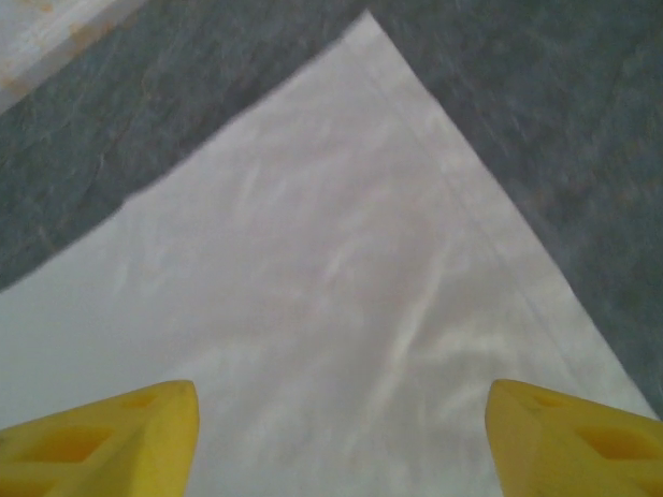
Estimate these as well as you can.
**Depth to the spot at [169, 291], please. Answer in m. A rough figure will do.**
Estimated at 0.26 m.

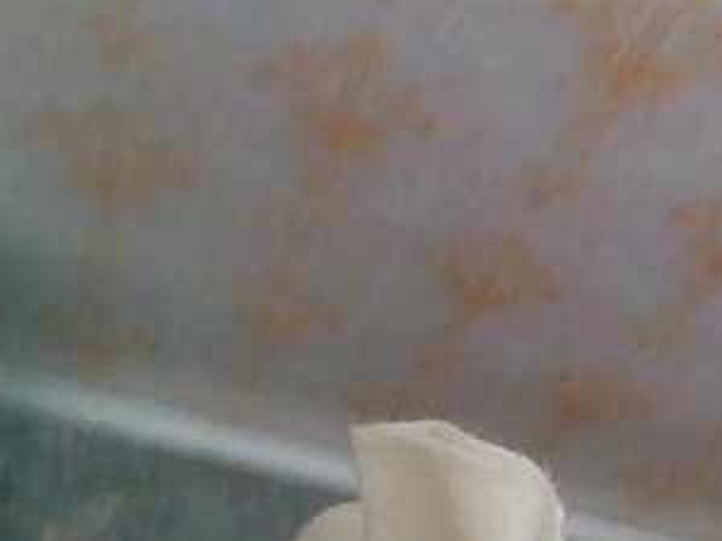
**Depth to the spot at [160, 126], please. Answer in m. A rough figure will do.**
Estimated at 0.32 m.

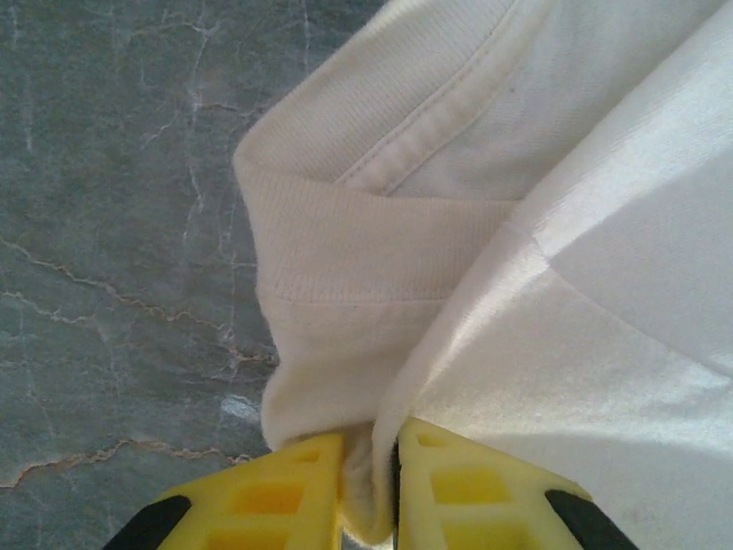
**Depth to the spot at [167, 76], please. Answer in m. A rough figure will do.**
Estimated at 0.10 m.

